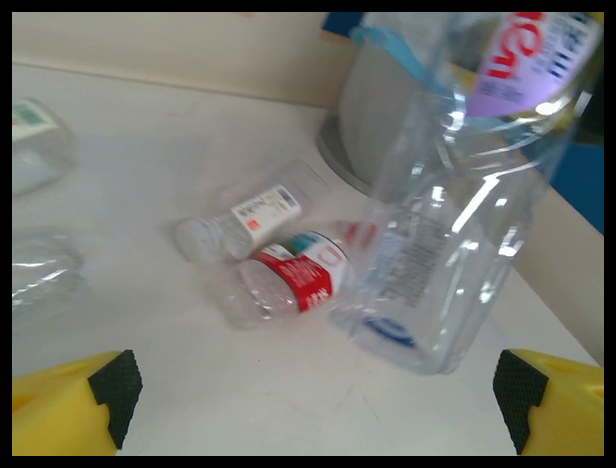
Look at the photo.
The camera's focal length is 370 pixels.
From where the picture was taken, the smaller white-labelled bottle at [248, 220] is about 35.7 cm away.
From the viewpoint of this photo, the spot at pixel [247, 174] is 48.0 cm away.
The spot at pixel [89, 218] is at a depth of 33.3 cm.
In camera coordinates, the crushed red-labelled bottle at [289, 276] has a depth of 32.8 cm.
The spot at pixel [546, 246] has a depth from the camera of 64.5 cm.
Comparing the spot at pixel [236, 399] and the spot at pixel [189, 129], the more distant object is the spot at pixel [189, 129].
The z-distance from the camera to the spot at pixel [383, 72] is 48.2 cm.
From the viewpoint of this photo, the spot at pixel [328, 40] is 64.4 cm away.
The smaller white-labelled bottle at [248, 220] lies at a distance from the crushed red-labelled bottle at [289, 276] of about 7.2 cm.
